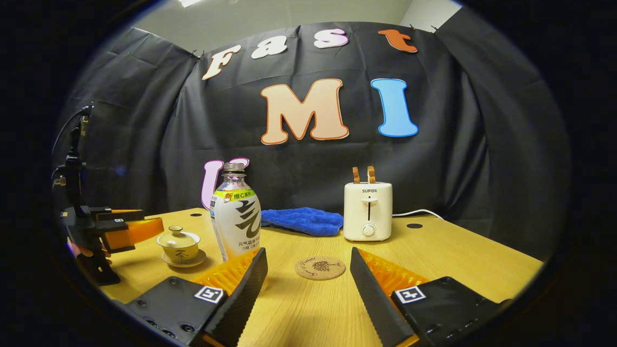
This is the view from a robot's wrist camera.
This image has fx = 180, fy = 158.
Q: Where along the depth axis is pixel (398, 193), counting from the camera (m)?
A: 0.582 meters.
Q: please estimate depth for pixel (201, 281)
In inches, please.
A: 2.9 inches.
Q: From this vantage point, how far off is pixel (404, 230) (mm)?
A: 434 millimeters.
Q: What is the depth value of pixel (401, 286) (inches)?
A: 2.8 inches.
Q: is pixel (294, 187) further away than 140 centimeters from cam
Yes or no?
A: No.
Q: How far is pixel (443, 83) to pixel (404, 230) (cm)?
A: 72.6 centimeters.
